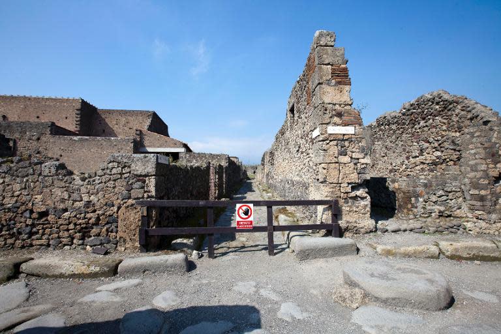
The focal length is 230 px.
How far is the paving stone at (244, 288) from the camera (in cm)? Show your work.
Edges: (233, 288), (256, 287)
Real span ≈ 34.9 cm
Span in the image = √((256 - 233)² + (288 - 287)²) = 23 px
Distance = focal length × real span / span in the image = 230 × 34.9 / 23 = 349.0 cm
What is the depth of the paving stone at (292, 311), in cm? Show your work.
Edges: (280, 306), (307, 316)
Real span ≈ 36.2 cm
Span in the image = √((307 - 280)² + (316 - 306)²) = 29 px
Distance = focal length × real span / span in the image = 230 × 36.2 / 29 = 287.1 cm
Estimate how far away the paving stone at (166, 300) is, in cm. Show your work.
Edges: (153, 305), (177, 295)
Real span ≈ 35.0 cm
Span in the image = √((177 - 153)² + (305 - 295)²) = 26 px
Distance = focal length × real span / span in the image = 230 × 35.0 / 26 = 309.6 cm
